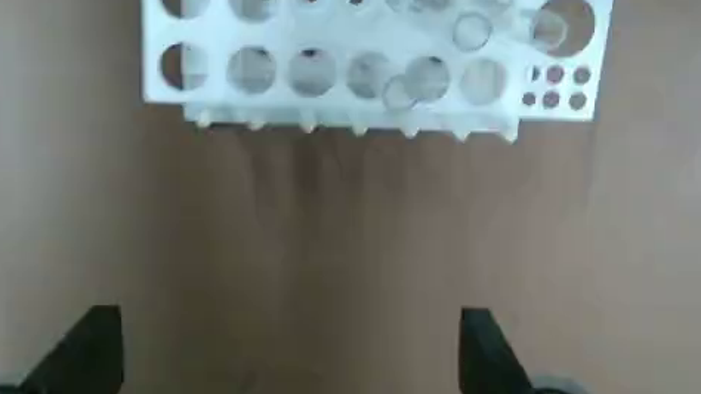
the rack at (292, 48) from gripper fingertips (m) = 0.145
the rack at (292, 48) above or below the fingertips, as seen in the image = above
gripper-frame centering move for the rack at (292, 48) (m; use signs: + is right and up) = -0.009, 0.074
